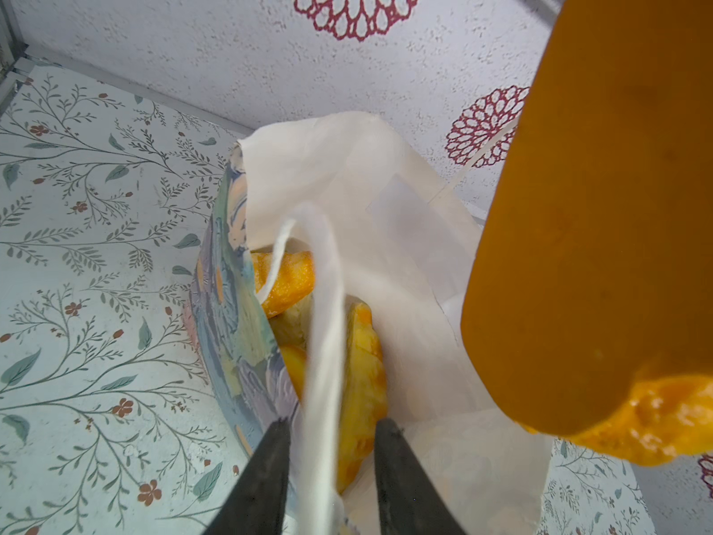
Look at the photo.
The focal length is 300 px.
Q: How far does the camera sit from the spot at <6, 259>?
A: 10.6 inches
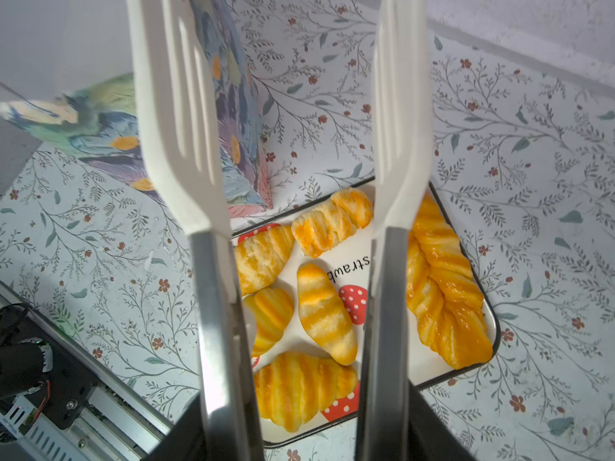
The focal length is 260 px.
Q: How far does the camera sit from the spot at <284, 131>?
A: 16.9 inches
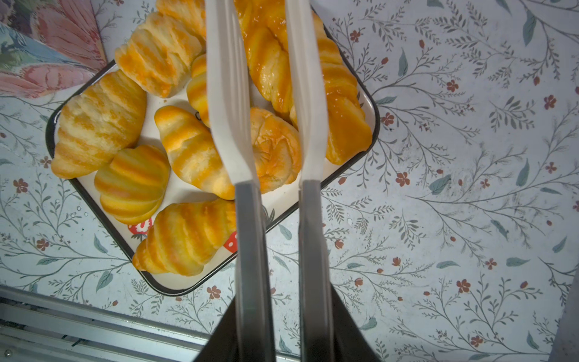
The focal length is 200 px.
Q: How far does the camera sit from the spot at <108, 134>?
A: 8.8 inches
